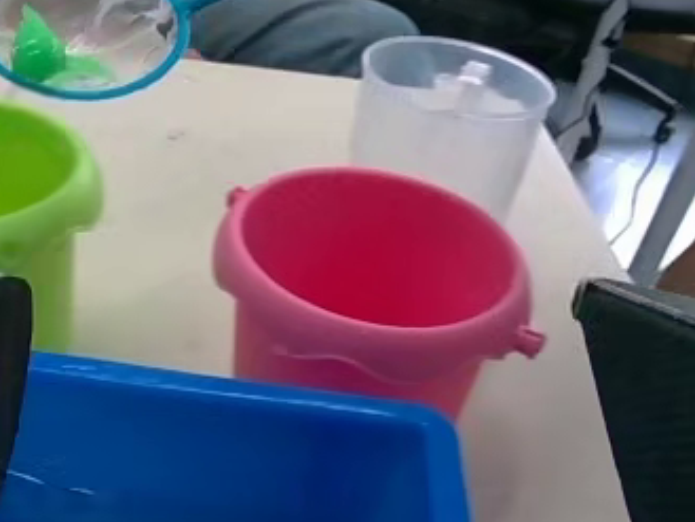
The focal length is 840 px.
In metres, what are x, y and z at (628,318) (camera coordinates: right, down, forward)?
(0.030, 0.006, 0.093)

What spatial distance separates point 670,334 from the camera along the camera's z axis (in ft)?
0.28

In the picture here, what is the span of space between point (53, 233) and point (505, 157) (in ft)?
0.70

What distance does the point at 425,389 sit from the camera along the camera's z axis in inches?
10.74

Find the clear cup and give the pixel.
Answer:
(451, 121)

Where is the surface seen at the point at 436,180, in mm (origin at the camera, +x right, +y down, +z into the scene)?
(40, -37, 401)

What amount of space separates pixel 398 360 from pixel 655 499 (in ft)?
0.57

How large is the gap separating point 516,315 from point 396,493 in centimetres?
7.1

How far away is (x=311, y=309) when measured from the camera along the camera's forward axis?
0.26 m

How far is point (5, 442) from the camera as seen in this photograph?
86 millimetres

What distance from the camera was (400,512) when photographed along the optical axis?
10.02 inches

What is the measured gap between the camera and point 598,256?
519mm

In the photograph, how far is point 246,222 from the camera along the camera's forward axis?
0.30m

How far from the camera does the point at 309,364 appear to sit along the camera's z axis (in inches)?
10.58
